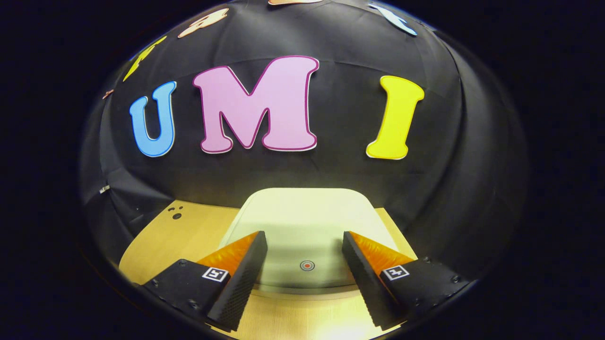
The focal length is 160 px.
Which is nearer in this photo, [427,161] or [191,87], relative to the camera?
[191,87]

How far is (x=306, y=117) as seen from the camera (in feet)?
1.178

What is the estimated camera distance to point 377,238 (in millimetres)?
156

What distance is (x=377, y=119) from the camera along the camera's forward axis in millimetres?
357

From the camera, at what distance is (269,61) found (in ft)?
0.874

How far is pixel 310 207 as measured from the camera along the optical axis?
227 millimetres

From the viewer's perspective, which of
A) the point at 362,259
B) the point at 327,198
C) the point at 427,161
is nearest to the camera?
the point at 362,259

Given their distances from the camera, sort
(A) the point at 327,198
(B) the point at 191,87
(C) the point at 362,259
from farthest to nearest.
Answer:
(B) the point at 191,87 > (A) the point at 327,198 > (C) the point at 362,259

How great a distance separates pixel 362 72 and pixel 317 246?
0.428 meters

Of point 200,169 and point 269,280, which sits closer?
point 269,280

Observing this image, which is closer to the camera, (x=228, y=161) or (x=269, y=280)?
(x=269, y=280)

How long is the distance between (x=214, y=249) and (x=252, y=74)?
614 millimetres

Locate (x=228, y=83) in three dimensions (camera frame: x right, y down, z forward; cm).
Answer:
(-19.0, -26.9, 29.2)

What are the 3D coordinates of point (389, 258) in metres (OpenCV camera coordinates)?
(0.064, 0.070, 0.083)

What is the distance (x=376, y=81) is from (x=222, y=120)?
16.99 inches

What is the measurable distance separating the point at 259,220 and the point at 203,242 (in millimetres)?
438

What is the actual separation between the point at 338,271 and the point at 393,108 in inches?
17.25

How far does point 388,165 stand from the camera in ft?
1.456

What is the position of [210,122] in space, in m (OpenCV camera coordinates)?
(-0.261, -0.169, 0.354)

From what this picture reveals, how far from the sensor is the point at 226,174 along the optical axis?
47.2 centimetres

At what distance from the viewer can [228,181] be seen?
496 mm

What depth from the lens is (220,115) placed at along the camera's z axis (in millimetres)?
345

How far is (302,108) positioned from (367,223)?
31.8cm
